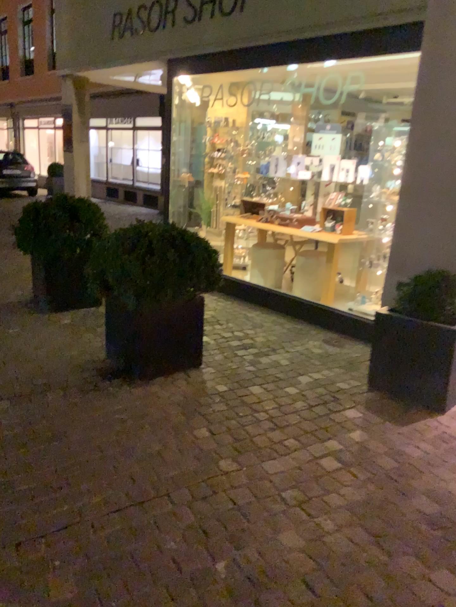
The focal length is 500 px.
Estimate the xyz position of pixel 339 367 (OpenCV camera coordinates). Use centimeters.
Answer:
(80, 50, 357)

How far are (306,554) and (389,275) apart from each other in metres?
2.40

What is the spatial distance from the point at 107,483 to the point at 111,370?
114cm

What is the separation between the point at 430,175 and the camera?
347 cm

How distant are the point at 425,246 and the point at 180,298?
1.78 m

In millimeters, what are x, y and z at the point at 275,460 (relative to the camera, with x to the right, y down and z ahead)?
(235, 793, 2428)

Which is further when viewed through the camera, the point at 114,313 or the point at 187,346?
the point at 187,346

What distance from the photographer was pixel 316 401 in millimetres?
3053

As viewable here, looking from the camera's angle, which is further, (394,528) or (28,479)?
(28,479)

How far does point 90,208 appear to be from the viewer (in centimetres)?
451

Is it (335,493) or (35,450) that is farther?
(35,450)

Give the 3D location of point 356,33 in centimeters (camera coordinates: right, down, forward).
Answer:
(98, -199, 378)

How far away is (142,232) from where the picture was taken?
311cm

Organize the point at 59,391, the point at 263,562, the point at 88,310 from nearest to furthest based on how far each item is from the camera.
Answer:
the point at 263,562 < the point at 59,391 < the point at 88,310

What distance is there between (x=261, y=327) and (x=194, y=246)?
57.6 inches

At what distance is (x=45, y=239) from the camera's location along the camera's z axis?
4.31 m

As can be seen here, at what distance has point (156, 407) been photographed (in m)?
2.90

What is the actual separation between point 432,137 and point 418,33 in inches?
29.1

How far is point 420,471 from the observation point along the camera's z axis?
93.0 inches

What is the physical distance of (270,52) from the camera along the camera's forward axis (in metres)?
4.36

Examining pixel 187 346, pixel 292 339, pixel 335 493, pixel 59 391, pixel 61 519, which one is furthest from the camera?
pixel 292 339

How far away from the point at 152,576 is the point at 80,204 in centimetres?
343

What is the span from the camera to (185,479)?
2.25m
